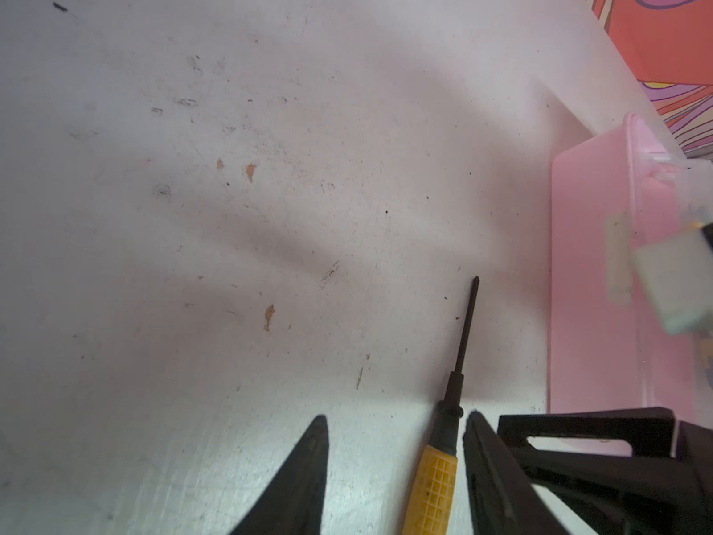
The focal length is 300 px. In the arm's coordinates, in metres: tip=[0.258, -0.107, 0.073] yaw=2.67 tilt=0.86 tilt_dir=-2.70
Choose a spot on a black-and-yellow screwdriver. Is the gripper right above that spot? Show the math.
Black-and-yellow screwdriver: at (432, 493)
Where the gripper would land: (315, 395)
Error right in the image ~ 0.059 m
Error up in the image ~ -0.051 m
Image right, in the arm's axes = (cos(yaw), sin(yaw)) = (cos(2.67), sin(2.67)) = (-0.891, 0.454)
Image up, in the arm's axes = (-sin(yaw), cos(yaw)) = (-0.454, -0.891)
Move = error right * image right + error up * image up = 0.059 * (-0.891, 0.454) + (-0.051) * (-0.454, -0.891) = (-0.029, 0.072) m
Target = tip + move = (0.258, -0.107) + (-0.029, 0.072) = (0.229, -0.035) m
Length of the move = sqrt((-0.029)**2 + 0.072**2) = 0.078 m
Lined up (within 0.02 m)? 0.078 >= 0.02, so no
